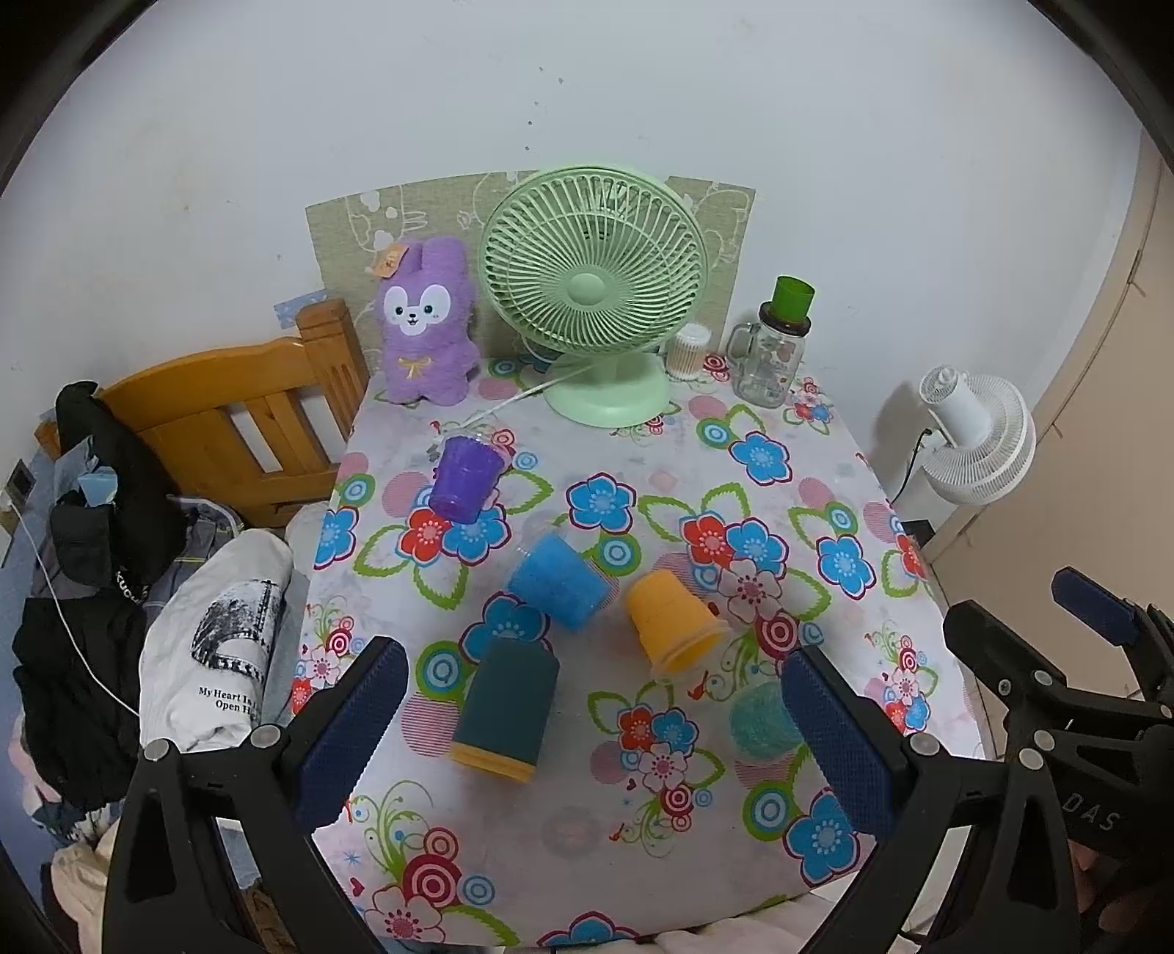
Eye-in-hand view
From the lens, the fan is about 0.37m away.
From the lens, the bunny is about 0.50m away.
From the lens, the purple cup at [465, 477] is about 0.44m away.
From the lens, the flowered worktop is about 0.48m away.
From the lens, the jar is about 0.54m away.
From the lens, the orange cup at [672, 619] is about 0.35m away.
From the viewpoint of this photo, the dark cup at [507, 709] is 0.31m away.
